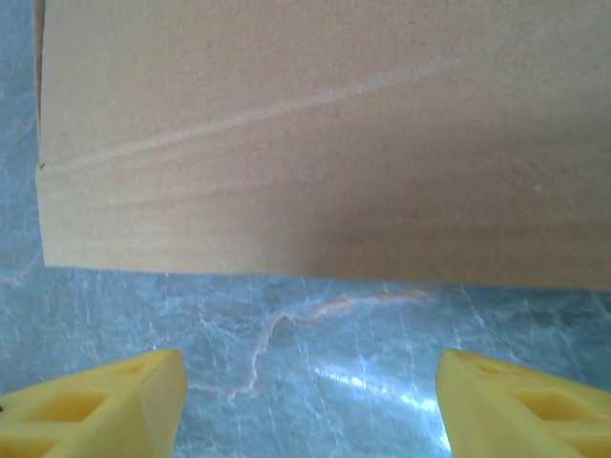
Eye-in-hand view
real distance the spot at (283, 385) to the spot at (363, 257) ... 4.2 in.
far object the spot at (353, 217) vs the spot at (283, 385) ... The spot at (283, 385).
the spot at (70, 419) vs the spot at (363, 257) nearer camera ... The spot at (70, 419).
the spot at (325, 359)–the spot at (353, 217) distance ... 3.5 in.
